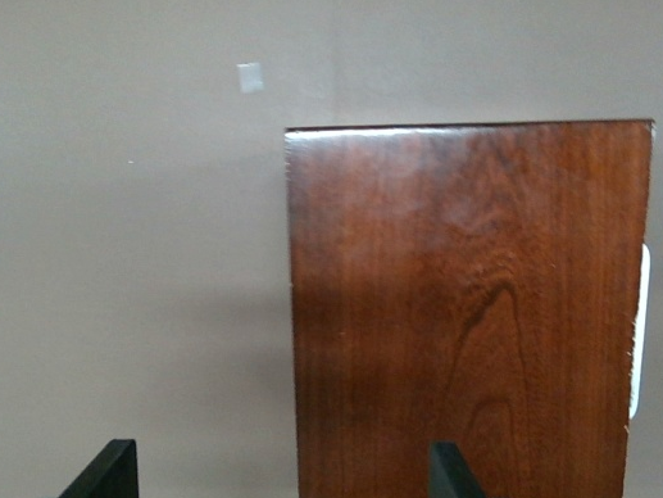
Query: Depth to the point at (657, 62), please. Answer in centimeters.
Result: 54.3
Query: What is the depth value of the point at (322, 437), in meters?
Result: 0.385
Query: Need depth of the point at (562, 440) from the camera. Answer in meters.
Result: 0.384
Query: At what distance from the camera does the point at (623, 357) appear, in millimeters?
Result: 373
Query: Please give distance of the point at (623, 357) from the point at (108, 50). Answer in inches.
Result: 22.8
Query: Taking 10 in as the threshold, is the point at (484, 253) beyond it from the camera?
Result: yes
